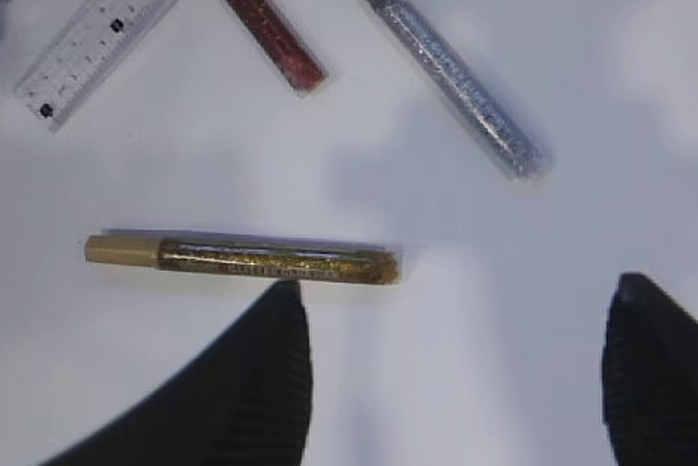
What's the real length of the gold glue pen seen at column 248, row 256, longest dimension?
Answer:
approximately 130 millimeters
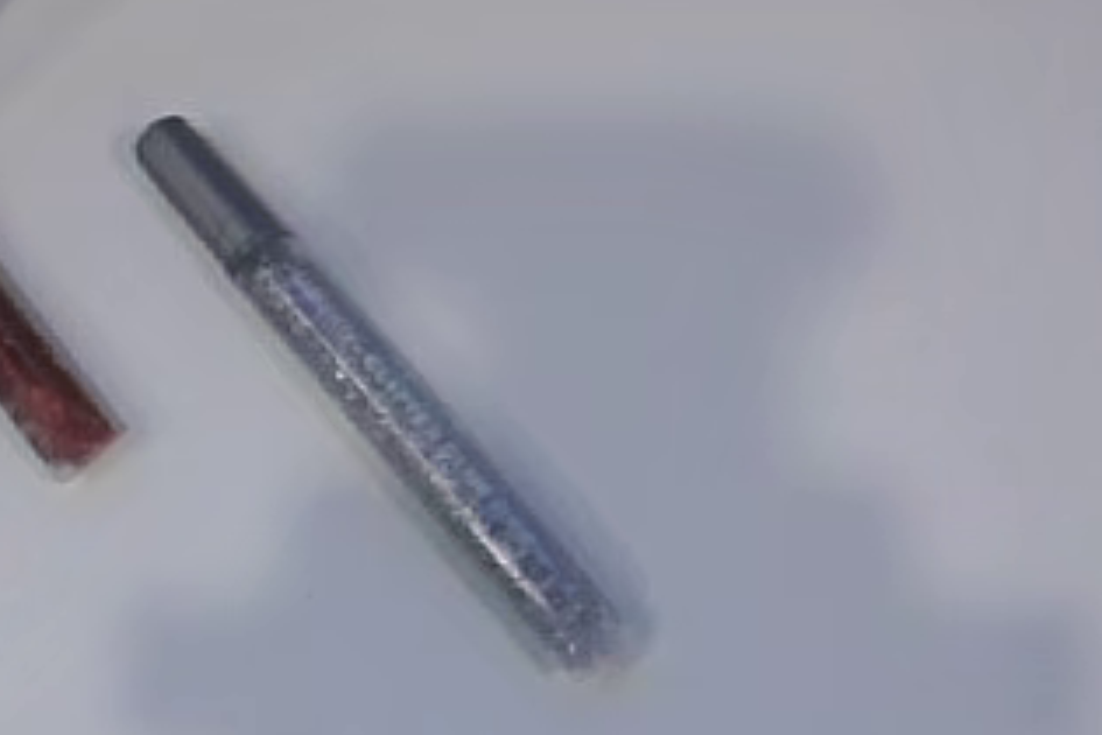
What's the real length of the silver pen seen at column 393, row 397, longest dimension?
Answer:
approximately 130 millimeters
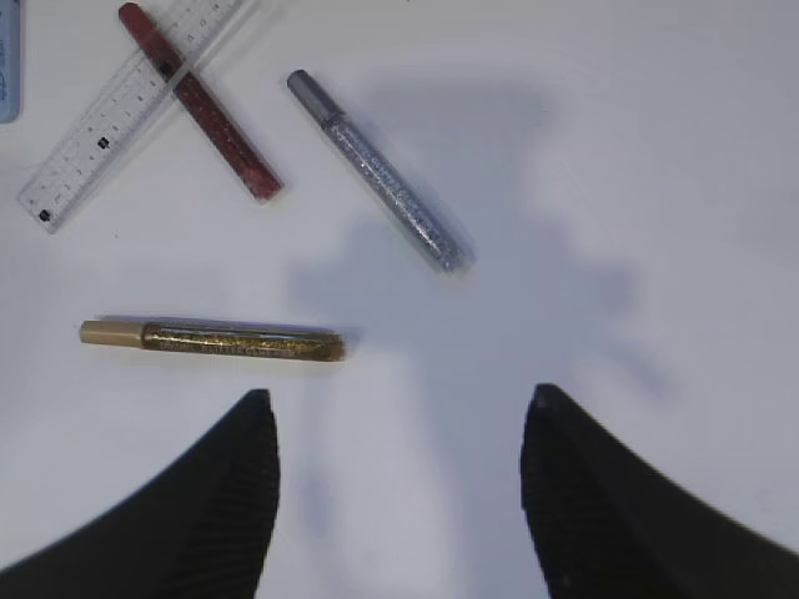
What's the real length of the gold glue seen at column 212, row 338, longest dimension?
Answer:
approximately 131 millimeters
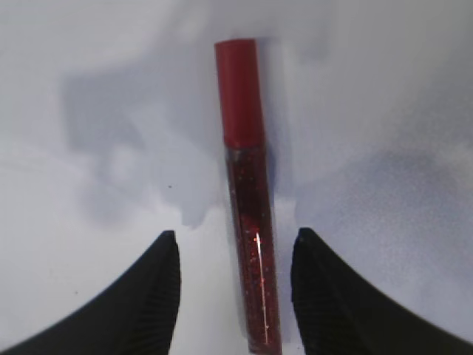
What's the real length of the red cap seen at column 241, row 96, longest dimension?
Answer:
approximately 32 millimeters
